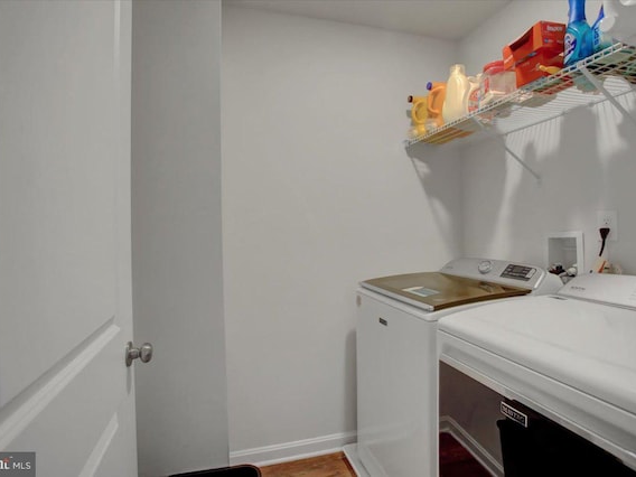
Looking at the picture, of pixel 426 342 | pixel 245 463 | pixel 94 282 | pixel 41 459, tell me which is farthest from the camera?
pixel 245 463

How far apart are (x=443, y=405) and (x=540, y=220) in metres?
1.12

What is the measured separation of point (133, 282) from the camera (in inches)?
50.7

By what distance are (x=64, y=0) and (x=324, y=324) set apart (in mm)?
1794

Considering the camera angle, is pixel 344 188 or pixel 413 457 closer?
pixel 413 457

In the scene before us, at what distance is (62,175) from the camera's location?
54cm

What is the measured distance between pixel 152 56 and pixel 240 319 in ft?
4.35

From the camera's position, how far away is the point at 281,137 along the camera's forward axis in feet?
6.38

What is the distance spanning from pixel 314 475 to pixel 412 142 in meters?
2.00

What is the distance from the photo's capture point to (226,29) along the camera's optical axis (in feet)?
6.07

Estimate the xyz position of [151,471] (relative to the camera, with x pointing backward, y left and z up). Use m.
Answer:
(-1.34, 0.67, -0.94)

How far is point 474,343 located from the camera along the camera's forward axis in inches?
38.1

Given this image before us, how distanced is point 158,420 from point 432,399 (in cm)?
107

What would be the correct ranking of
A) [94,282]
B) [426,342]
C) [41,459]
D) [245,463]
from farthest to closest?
[245,463], [426,342], [94,282], [41,459]

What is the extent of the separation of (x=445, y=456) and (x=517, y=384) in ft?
2.65

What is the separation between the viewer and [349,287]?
206cm

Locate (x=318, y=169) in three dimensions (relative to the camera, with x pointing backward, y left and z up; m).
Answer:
(-2.01, 0.00, 0.42)

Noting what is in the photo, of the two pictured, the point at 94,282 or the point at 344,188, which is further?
the point at 344,188

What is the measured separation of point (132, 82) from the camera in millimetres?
1264

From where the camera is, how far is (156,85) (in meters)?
1.30

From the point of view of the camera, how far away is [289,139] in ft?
6.43

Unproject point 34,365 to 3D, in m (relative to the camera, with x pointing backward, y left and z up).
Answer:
(-0.46, 0.39, -0.18)

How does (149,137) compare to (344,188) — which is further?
(344,188)
